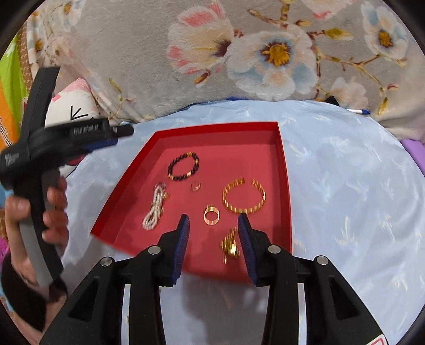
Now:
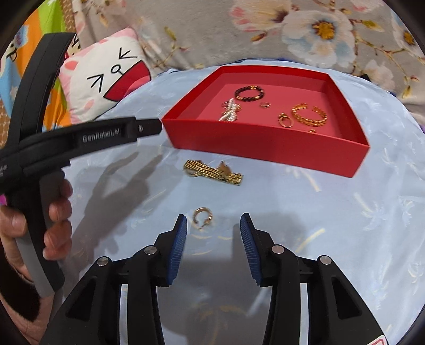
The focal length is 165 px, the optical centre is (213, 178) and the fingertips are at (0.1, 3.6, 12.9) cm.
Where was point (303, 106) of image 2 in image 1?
[238, 181]
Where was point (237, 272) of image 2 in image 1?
out of view
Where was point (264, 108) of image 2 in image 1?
[194, 191]
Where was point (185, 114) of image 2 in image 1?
[112, 220]
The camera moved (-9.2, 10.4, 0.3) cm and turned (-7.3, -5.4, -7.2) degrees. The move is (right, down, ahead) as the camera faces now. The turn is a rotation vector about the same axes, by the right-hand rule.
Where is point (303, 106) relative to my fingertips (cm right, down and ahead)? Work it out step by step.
In image 1: (238, 181)
Lens distortion: too large to triangulate
Depth ≈ 23.1 cm
Right of the camera ≈ 15.3 cm
Down from the camera ≈ -12.4 cm
Offset = (right, down, depth) - fingertips = (15.3, -12.4, 23.1) - (0.1, 3.6, 12.9) = (15.2, -16.0, 10.2) cm
Would the fingertips close on that exact spot? no
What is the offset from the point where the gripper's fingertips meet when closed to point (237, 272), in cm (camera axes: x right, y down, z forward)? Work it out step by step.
In image 1: out of view, so can't triangulate
Depth ≈ 11.4 cm
Right of the camera ≈ 1.9 cm
Down from the camera ≈ 7.4 cm
Offset = (right, down, depth) - fingertips = (1.9, 7.4, 11.4) - (0.1, 3.6, 12.9) = (1.8, 3.8, -1.5) cm
Would the fingertips close on that exact spot? no
